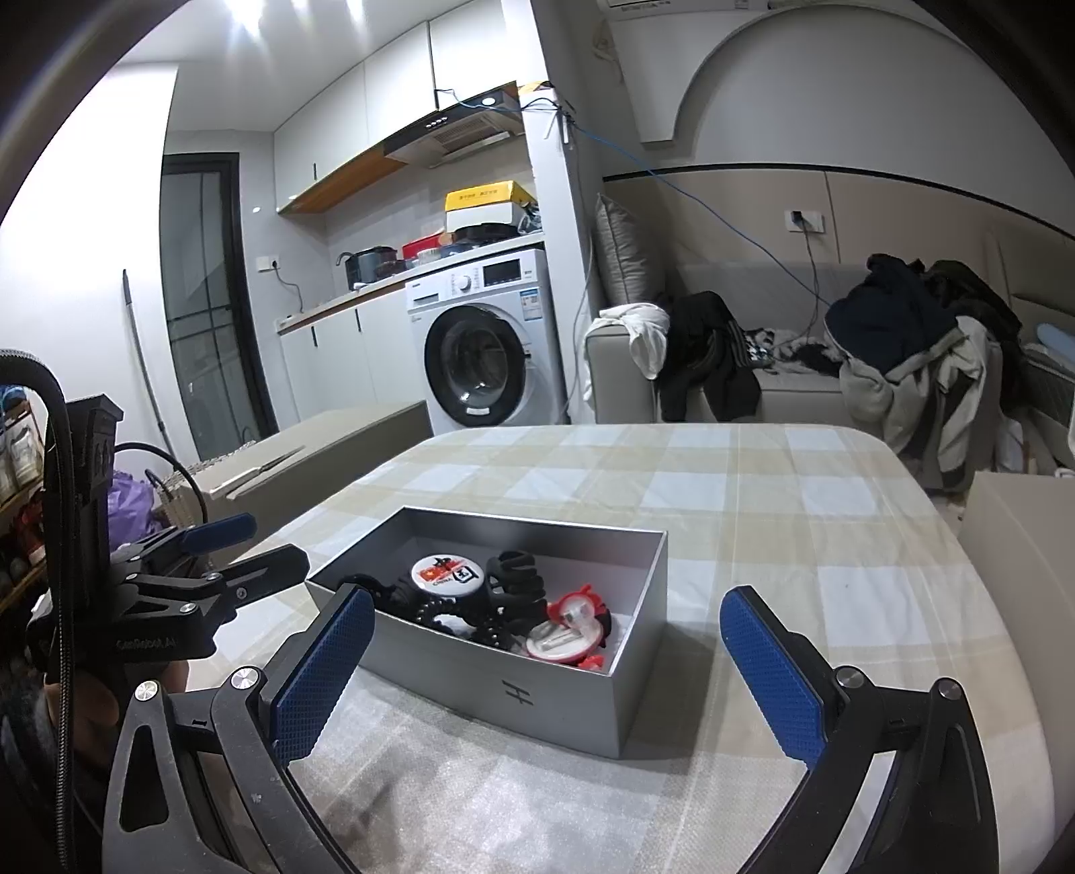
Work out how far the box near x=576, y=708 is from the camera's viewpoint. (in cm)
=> 14.0 cm.
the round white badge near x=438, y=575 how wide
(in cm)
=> 4.3 cm.
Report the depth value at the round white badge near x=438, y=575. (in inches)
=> 9.0 in.
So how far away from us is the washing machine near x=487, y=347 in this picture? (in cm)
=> 153.3 cm.
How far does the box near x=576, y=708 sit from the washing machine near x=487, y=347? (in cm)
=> 151.9 cm.
